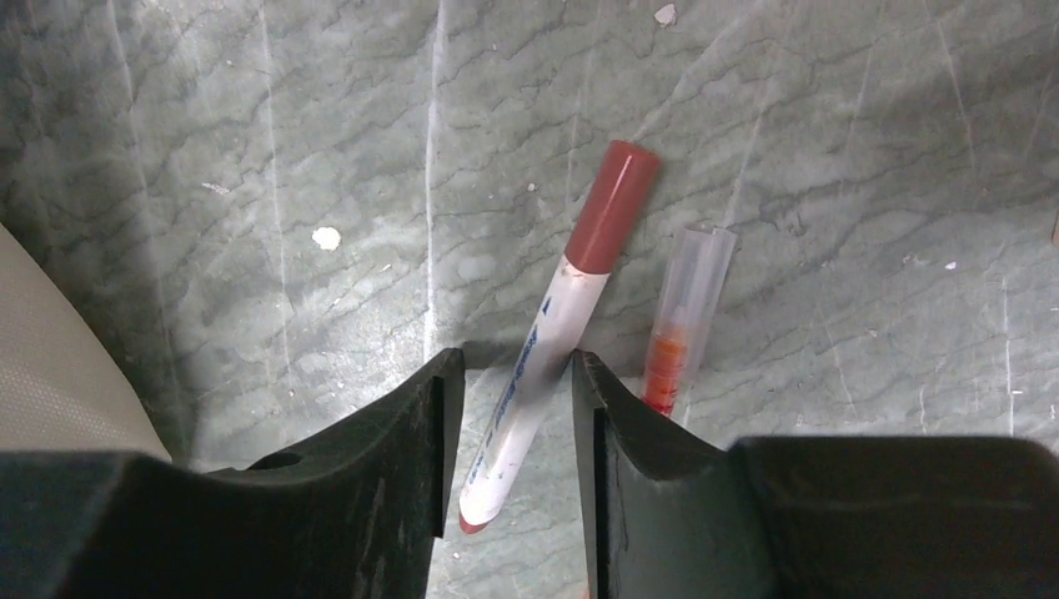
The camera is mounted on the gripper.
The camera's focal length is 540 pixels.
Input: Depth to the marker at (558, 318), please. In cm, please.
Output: 14.0 cm
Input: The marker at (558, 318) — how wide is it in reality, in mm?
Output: 13 mm
